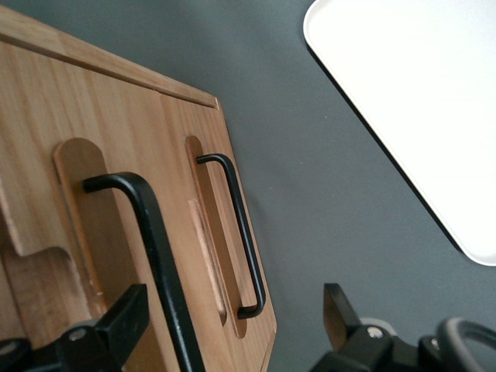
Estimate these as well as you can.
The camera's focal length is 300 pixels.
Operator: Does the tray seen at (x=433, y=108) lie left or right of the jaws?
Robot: Right
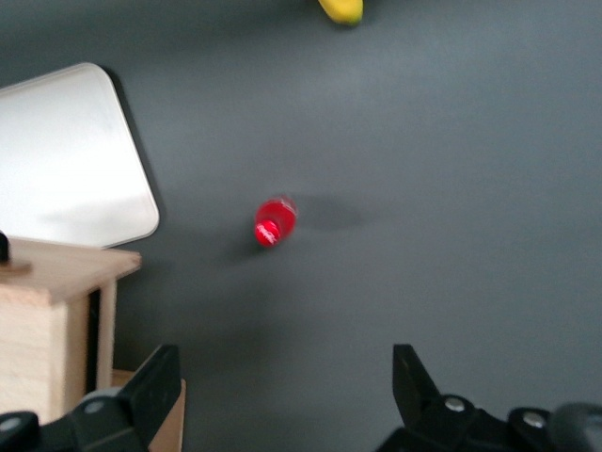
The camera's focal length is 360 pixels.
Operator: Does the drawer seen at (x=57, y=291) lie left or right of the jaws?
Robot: Left
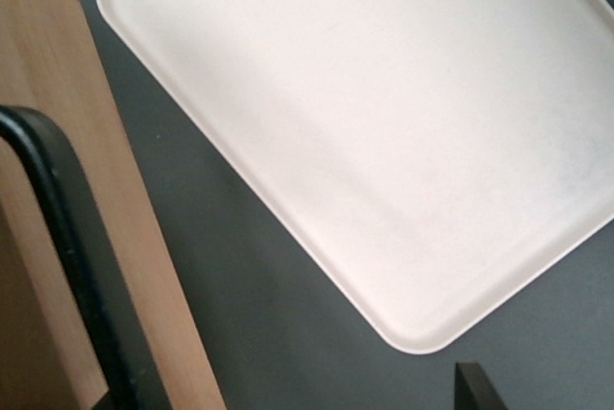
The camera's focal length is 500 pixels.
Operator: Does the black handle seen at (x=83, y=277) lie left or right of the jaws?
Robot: Left
